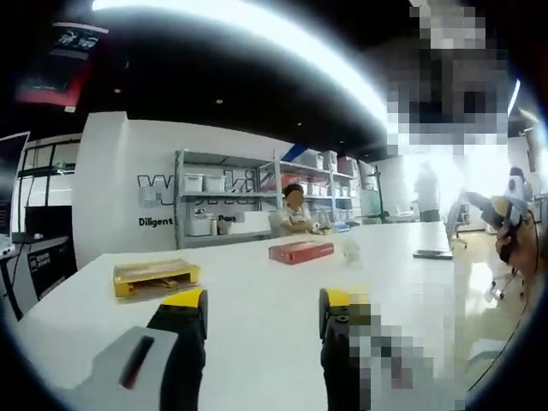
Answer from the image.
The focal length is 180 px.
* **the point at <254, 197> camera depth:** 3.19 m
* **the point at <161, 127>–the point at <402, 109> distance:** 4.71 m
* **the point at <182, 265> depth:** 0.46 m
